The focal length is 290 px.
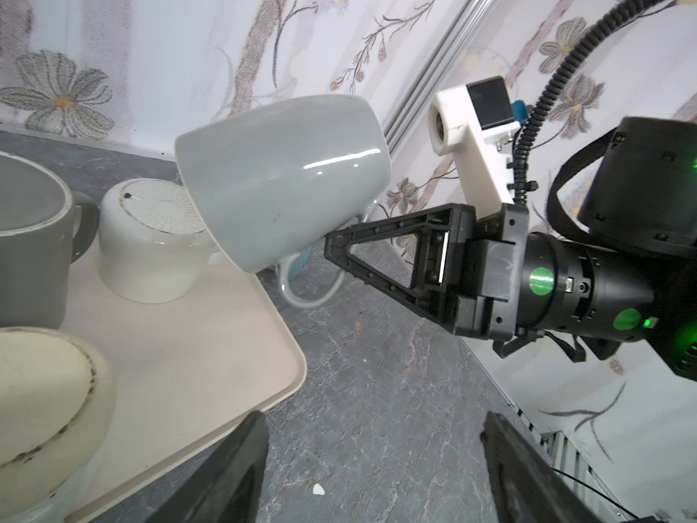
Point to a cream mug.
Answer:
[18, 393]

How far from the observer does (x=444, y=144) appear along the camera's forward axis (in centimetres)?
18.2

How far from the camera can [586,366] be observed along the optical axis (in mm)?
536

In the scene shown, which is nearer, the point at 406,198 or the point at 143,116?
the point at 143,116

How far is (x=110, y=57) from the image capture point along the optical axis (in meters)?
0.41

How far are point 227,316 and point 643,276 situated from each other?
0.37 m

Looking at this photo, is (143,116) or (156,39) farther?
(143,116)

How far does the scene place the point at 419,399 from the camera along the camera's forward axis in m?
0.42

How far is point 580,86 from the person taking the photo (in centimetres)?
51.0

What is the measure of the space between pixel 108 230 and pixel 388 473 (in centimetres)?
35.0

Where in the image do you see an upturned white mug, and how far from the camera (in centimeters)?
(150, 244), 26.3 centimeters

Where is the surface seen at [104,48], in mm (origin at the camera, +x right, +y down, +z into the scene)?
(-304, -251, 400)

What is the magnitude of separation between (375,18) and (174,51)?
35.7 centimetres

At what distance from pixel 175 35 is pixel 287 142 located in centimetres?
41.4

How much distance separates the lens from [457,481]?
0.36m

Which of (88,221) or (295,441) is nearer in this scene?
(88,221)

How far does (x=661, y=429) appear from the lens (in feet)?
1.54

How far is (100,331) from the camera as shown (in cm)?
28.0

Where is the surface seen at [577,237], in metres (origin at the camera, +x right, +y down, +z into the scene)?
(0.147, -0.014, 0.173)
